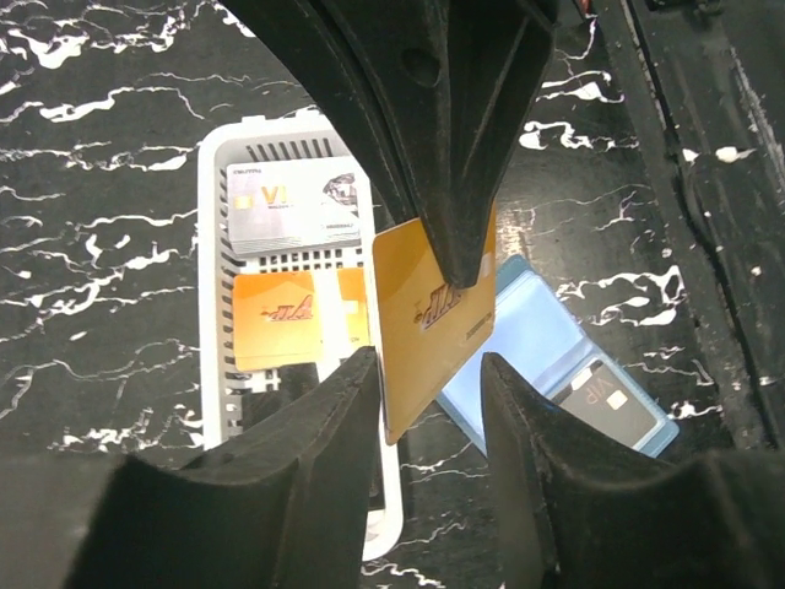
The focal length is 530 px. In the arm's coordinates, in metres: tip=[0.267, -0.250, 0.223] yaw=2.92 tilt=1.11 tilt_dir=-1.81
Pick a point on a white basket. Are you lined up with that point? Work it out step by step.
White basket: at (256, 140)
Going straight down, the gripper lands at: (427, 365)
Error right in the image ≈ -0.111 m
Error up in the image ≈ 0.166 m
Image right, in the arm's axes = (cos(yaw), sin(yaw)) = (cos(2.92), sin(2.92)) = (-0.976, 0.220)
Image up, in the arm's axes = (-sin(yaw), cos(yaw)) = (-0.220, -0.976)
Move = error right × image right + error up × image up = -0.111 × (-0.976, 0.220) + 0.166 × (-0.220, -0.976) = (0.072, -0.186) m
New position = tip + move = (0.267, -0.250) + (0.072, -0.186) = (0.339, -0.436) m
Length of the move = √(0.072² + (-0.186)²) = 0.199 m
Lined up (within 0.02 m)? 0.199 ≥ 0.02, so no
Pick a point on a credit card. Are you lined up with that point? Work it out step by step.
Credit card: at (433, 318)
Going straight down, the gripper lands at: (427, 365)
Error right in the image ≈ 0.002 m
Error up in the image ≈ 0.015 m
Image right, in the arm's axes = (cos(yaw), sin(yaw)) = (cos(2.92), sin(2.92)) = (-0.976, 0.220)
Image up, in the arm's axes = (-sin(yaw), cos(yaw)) = (-0.220, -0.976)
Move = error right × image right + error up × image up = 0.002 × (-0.976, 0.220) + 0.015 × (-0.220, -0.976) = (-0.005, -0.014) m
New position = tip + move = (0.267, -0.250) + (-0.005, -0.014) = (0.262, -0.264) m
Length of the move = √((-0.005)² + (-0.014)²) = 0.015 m
Lined up (within 0.02 m)? 0.015 < 0.02, so yes
